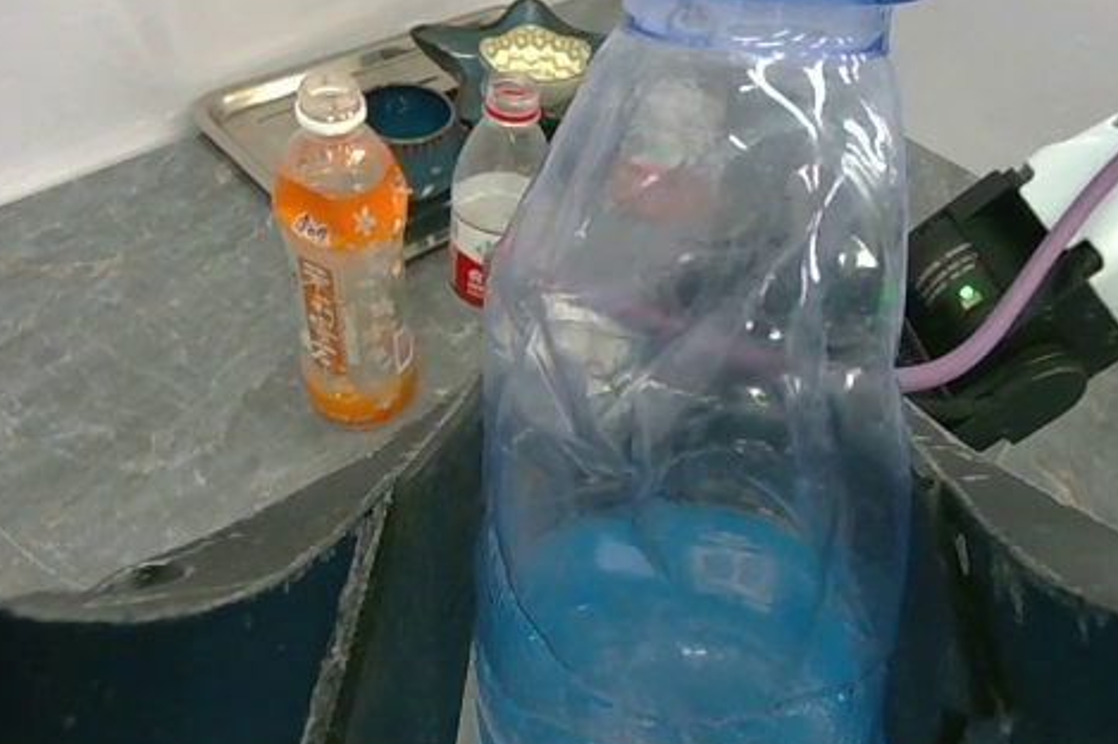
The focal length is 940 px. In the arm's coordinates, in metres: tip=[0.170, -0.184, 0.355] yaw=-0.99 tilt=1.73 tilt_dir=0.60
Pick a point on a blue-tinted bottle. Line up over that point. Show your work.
Blue-tinted bottle: at (694, 494)
Spot straight below the gripper: (673, 398)
Gap right in the picture ≈ -0.001 m
Gap up in the picture ≈ -0.040 m
Picture right, in the arm's axes = (cos(yaw), sin(yaw)) = (cos(-0.99), sin(-0.99)) = (0.549, -0.836)
Picture up, in the arm's axes = (-sin(yaw), cos(yaw)) = (0.836, 0.549)
Move = gap right × picture right + gap up × picture up = -0.001 × (0.549, -0.836) + (-0.040) × (0.836, 0.549) = (-0.034, -0.021) m
Goal = tip + move = (0.170, -0.184) + (-0.034, -0.021) = (0.136, -0.205) m
Distance to move = √((-0.034)² + (-0.021)²) = 0.040 m
Already lined up (within 0.02 m)? 0.040 ≥ 0.02, so no
